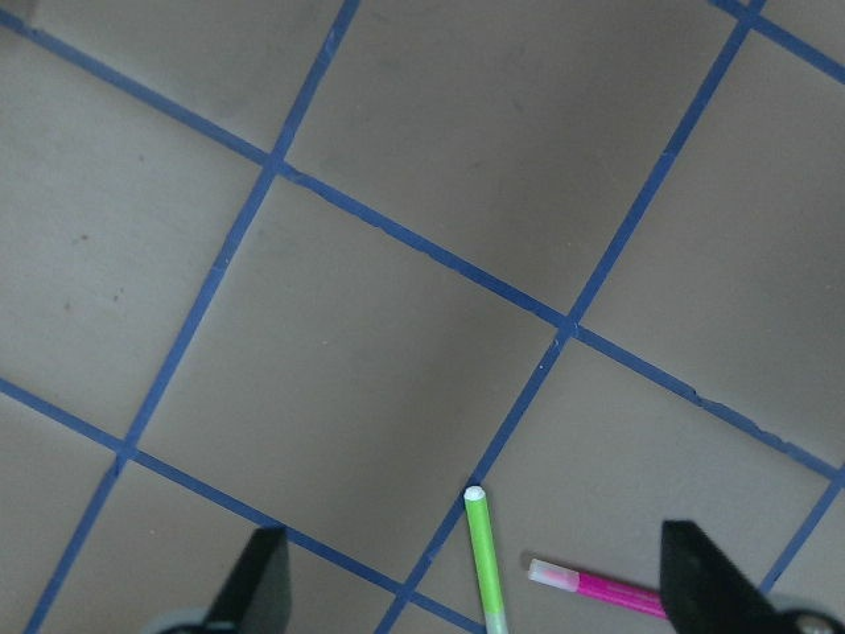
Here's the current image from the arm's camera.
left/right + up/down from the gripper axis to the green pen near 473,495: Right 0.9 inches, down 4.1 inches
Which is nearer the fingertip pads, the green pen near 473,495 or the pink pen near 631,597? The green pen
